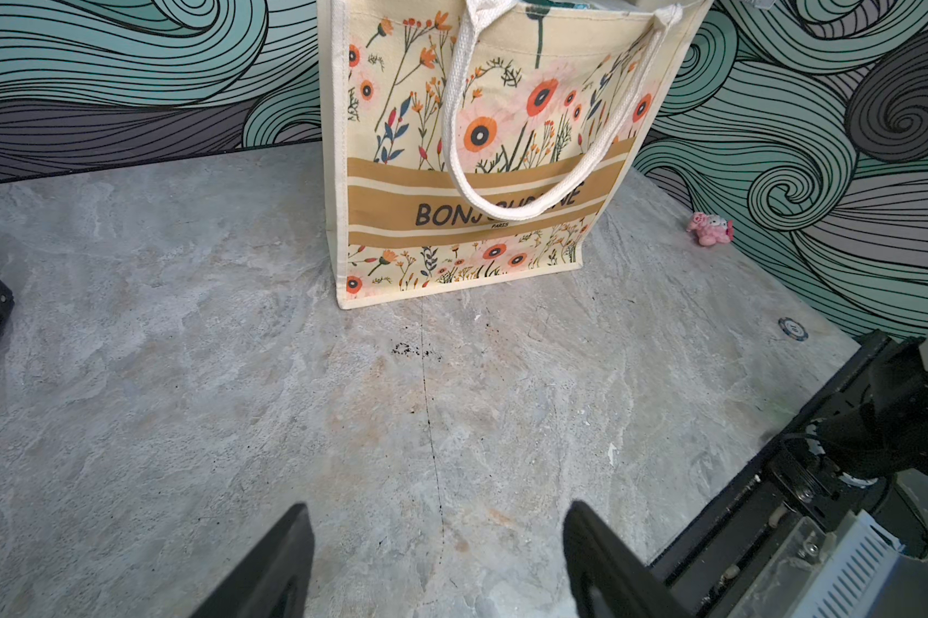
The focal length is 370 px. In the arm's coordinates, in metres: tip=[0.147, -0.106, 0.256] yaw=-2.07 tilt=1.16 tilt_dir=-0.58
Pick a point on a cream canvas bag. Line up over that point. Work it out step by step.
Cream canvas bag: pixel (476, 138)
Going straight down, the gripper lands at: (384, 587)
Error right in the picture ≈ 0.042 m
Error up in the picture ≈ 0.274 m
Picture right, in the arm's axes = (cos(yaw), sin(yaw)) = (cos(-2.07), sin(-2.07)) = (-0.479, -0.878)
Picture up, in the arm's axes = (-sin(yaw), cos(yaw)) = (0.878, -0.479)
Move = error right · picture right + error up · picture up = 0.042 · (-0.479, -0.878) + 0.274 · (0.878, -0.479) = (0.220, -0.168) m
Goal = tip + move = (0.147, -0.106) + (0.220, -0.168) = (0.367, -0.274) m
Distance to move = √(0.220² + (-0.168)²) = 0.277 m
Already lined up (within 0.02 m)? 0.277 ≥ 0.02, so no
